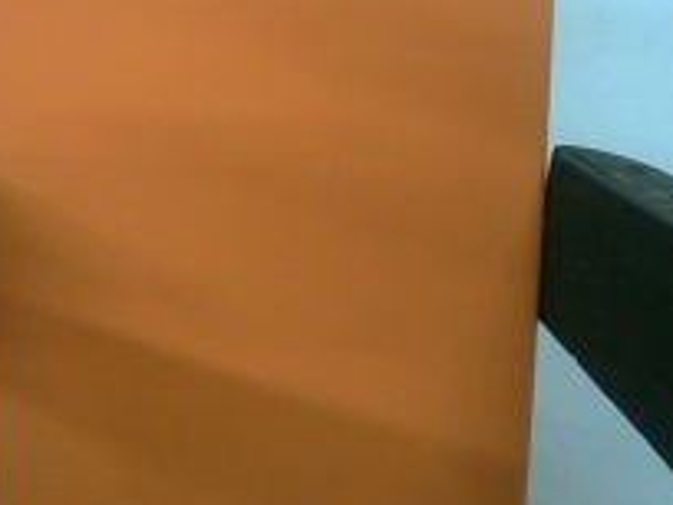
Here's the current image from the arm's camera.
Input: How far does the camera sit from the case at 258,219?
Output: Roughly 3.5 inches from the viewpoint.
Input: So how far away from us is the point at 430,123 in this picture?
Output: The point at 430,123 sits about 3.6 inches away.
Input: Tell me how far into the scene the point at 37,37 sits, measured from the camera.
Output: 3.2 inches or so.
